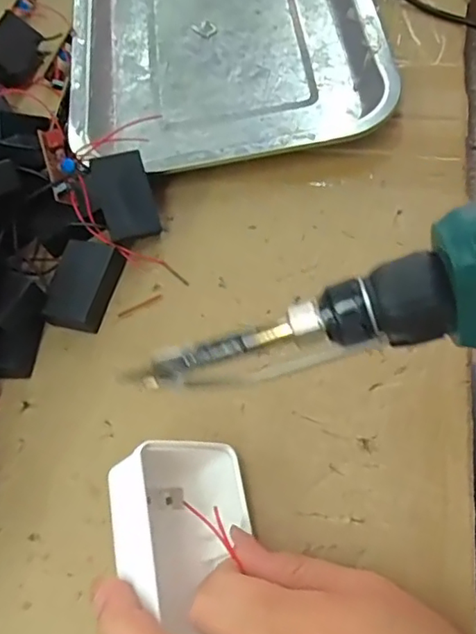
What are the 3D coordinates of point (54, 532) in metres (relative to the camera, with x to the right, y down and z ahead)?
(-0.085, 0.101, 0.271)

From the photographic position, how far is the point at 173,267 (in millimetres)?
326

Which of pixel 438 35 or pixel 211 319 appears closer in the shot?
pixel 211 319

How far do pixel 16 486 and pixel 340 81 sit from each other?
0.315 metres

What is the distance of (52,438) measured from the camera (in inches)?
11.49

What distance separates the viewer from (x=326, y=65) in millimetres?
378

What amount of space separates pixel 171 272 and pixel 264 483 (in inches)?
5.17

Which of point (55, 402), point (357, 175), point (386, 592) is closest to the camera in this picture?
point (386, 592)

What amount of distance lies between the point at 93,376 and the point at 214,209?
4.77 inches

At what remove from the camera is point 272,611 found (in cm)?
18.6

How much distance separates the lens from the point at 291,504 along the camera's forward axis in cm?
25.7

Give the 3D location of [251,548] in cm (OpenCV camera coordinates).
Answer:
(0.6, 9.3, 22.5)

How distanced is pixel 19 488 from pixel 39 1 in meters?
0.378

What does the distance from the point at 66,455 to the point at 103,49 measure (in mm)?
294

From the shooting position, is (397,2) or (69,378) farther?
(397,2)

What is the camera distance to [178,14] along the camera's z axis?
16.77 inches

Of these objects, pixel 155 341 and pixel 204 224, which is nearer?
pixel 155 341

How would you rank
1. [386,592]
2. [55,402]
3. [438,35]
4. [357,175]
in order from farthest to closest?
[438,35]
[357,175]
[55,402]
[386,592]

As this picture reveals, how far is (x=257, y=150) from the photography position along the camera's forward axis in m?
0.328

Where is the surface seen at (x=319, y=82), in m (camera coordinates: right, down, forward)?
(0.056, -0.162, 0.375)

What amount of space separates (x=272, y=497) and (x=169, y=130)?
0.244 meters

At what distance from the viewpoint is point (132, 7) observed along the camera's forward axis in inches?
17.43

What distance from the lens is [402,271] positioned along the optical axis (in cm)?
15.4
